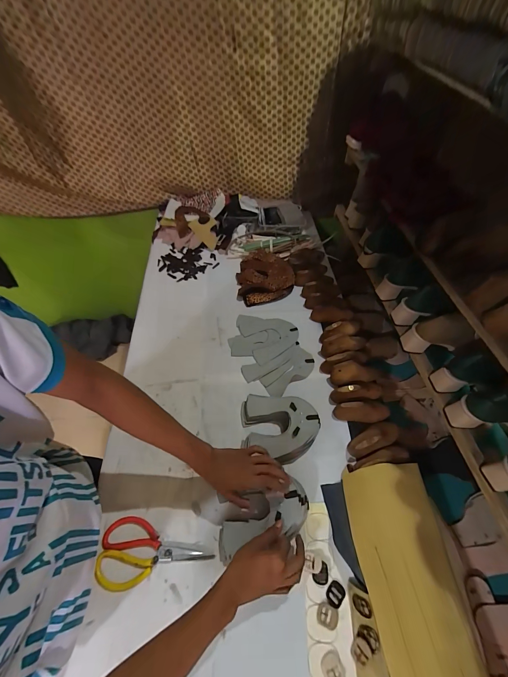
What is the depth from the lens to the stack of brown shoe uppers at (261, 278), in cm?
96.3
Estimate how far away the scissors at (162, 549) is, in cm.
51.2
